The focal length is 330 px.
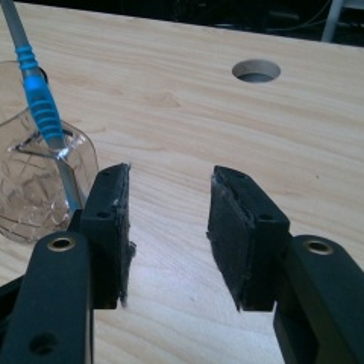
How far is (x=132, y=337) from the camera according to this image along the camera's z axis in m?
0.180

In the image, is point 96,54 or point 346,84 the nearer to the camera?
point 346,84

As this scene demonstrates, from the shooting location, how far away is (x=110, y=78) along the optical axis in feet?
1.221

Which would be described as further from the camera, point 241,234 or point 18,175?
point 18,175

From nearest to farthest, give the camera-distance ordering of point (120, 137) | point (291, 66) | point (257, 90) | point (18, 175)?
point (18, 175)
point (120, 137)
point (257, 90)
point (291, 66)

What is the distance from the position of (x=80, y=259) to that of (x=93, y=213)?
1.3cm

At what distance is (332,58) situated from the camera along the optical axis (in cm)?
37.3

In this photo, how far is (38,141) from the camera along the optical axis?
16.4 cm

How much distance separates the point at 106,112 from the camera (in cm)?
32.6

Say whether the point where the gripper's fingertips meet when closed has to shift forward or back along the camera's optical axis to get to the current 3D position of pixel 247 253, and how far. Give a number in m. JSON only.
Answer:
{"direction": "back", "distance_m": 0.035}

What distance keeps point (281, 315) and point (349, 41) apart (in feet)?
6.537

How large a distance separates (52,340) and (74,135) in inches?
5.28

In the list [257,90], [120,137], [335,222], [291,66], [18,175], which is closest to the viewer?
[18,175]

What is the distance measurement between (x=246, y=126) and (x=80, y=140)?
176 millimetres

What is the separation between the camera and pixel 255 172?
264 mm

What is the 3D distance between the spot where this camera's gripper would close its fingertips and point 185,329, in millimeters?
103

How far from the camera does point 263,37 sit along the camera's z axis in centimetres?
41.6

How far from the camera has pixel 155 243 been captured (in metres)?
0.221

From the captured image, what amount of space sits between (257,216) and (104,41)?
1.415 feet

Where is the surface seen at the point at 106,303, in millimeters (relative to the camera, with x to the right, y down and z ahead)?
(-18, 29, 77)

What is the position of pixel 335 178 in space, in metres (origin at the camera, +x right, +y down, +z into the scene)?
(0.112, -0.003, 0.257)

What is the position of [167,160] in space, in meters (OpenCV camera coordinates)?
(-0.013, -0.018, 0.276)

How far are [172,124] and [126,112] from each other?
0.051m

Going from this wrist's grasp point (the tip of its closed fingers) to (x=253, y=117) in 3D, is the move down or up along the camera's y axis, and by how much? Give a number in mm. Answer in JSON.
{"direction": "up", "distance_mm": 65}

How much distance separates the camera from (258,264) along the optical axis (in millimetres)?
78

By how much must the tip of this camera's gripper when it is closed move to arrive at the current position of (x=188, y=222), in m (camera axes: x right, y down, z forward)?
(0.009, 0.022, 0.120)

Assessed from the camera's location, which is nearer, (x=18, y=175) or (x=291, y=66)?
(x=18, y=175)
